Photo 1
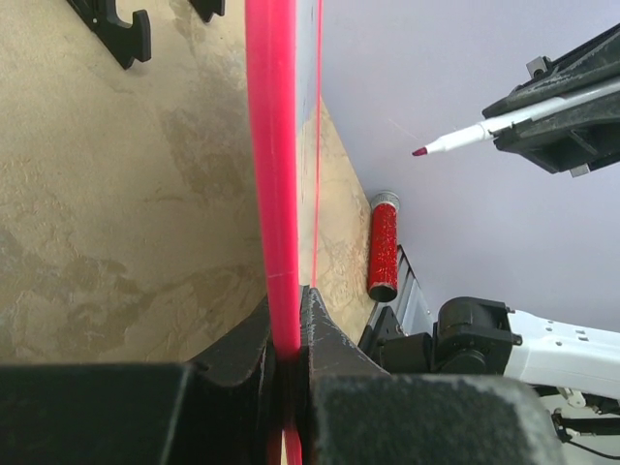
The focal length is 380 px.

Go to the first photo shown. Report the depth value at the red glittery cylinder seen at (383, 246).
~56.6 cm
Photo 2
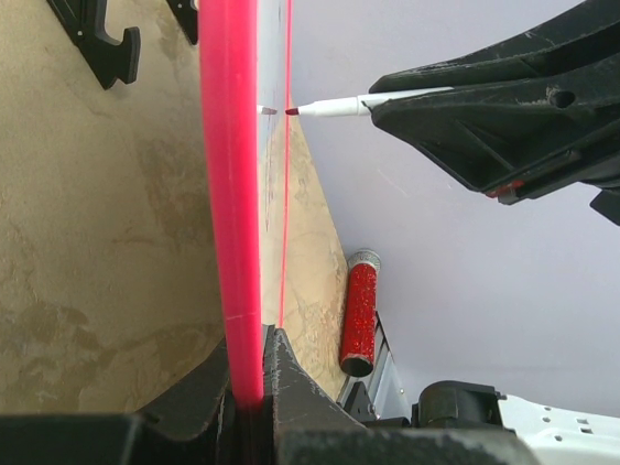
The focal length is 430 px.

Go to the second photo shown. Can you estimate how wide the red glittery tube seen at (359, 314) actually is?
~4.2 cm
